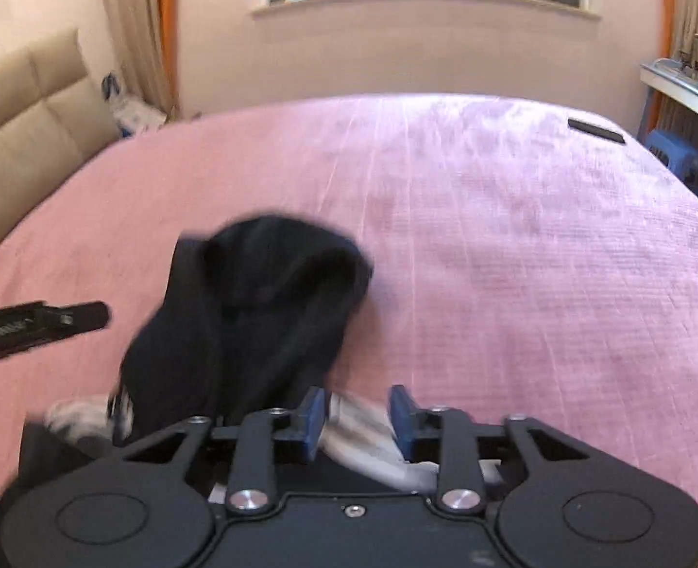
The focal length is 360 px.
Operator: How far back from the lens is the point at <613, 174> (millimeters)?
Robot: 601 millimeters.
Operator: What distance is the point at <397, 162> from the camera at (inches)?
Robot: 26.6 inches.
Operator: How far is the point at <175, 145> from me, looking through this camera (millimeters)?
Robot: 1026 millimeters.
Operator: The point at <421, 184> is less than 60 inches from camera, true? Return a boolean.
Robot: True
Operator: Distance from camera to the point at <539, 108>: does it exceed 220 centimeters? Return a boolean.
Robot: False
